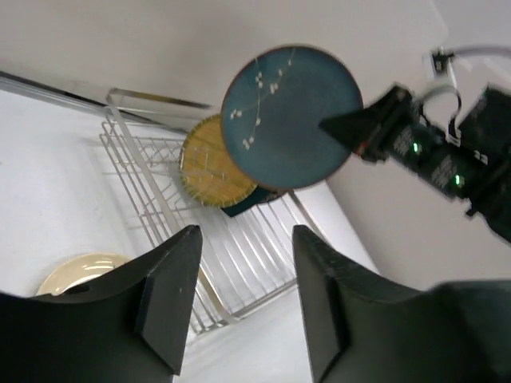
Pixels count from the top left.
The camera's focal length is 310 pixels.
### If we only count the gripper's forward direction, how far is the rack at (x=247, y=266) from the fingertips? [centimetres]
18.3 centimetres

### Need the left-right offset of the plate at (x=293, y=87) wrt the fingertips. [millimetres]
right: 61 millimetres

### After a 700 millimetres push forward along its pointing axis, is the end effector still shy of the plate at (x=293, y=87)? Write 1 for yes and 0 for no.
0

